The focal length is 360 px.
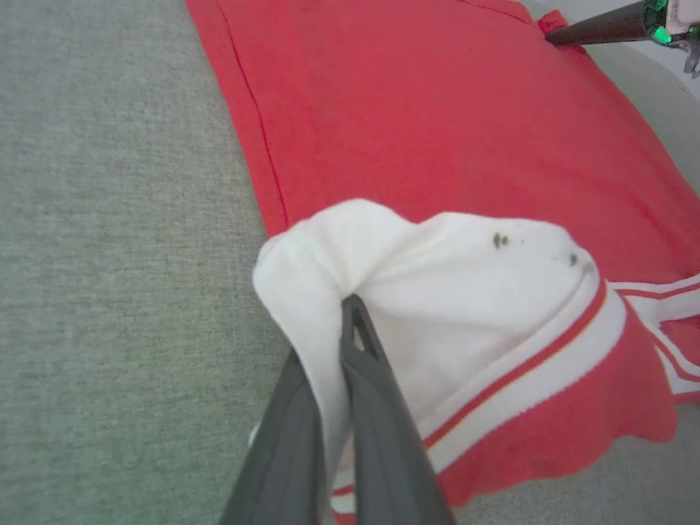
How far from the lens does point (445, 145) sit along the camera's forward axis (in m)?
0.177

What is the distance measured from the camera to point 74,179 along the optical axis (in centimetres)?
10.8

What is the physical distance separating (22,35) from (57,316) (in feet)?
0.338

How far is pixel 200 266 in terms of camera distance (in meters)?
0.114

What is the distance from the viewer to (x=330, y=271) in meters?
0.093

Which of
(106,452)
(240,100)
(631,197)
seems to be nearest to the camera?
(106,452)

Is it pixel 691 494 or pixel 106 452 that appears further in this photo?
pixel 691 494

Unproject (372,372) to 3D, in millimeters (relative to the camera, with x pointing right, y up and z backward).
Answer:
(4, -22, -73)

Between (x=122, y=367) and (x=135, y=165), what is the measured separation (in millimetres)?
63

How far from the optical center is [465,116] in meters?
0.192

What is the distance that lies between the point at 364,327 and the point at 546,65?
0.904 ft

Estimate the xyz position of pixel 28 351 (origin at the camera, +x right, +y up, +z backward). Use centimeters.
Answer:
(-8.6, -2.4, -9.3)

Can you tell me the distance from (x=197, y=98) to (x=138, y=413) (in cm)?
10.9

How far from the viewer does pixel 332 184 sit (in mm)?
140

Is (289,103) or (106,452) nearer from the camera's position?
(106,452)

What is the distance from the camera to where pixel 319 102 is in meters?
0.152

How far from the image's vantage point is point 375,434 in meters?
0.063

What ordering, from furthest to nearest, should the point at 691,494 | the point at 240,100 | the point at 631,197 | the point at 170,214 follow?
the point at 631,197 > the point at 691,494 > the point at 240,100 > the point at 170,214

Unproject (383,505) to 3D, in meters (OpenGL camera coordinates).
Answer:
(0.005, -0.036, -0.054)

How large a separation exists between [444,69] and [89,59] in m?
0.169

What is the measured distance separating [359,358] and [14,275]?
0.321 feet

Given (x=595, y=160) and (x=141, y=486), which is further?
(x=595, y=160)

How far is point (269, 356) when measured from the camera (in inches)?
4.55
